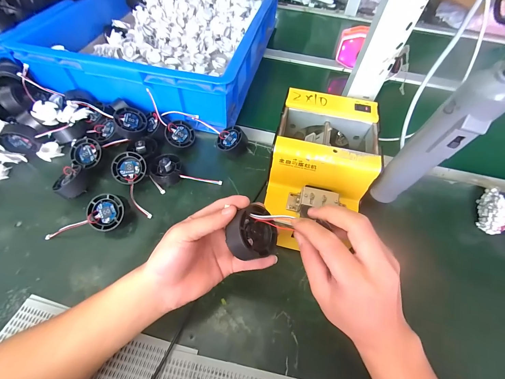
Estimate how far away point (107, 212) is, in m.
0.347
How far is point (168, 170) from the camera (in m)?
0.407
